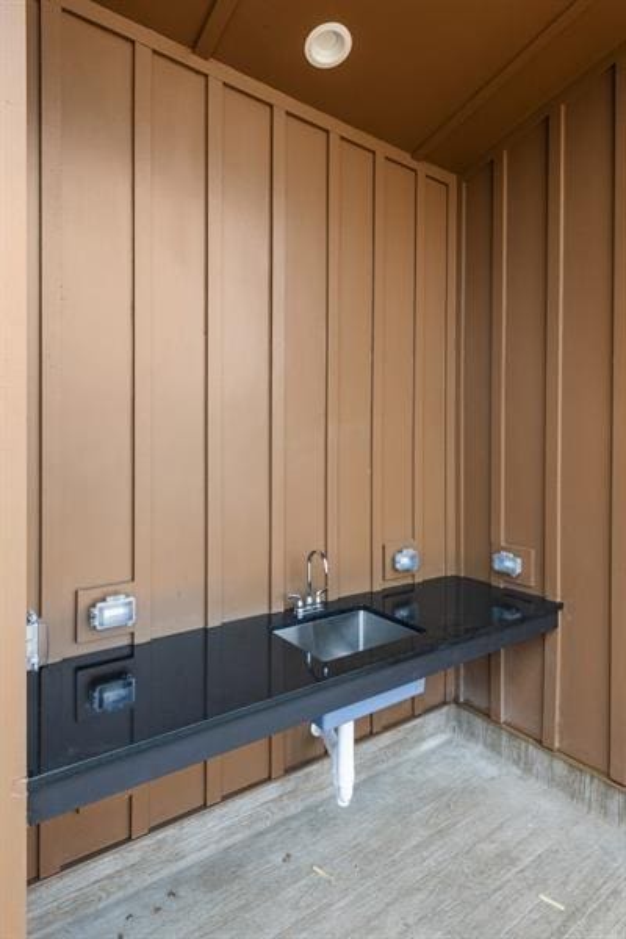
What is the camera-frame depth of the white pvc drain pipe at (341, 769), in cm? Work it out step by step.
Edge pixels: (343, 723), (345, 808)
Physical span parallel to the image plane ≈ 29.2 cm
Span in pixels = √((345 - 343)² + (808 - 723)²) = 85 px
Focal length ≈ 560 px
Distance from the camera = focal length · physical span / span in pixels = 560 · 29.2 / 85 = 192.4 cm
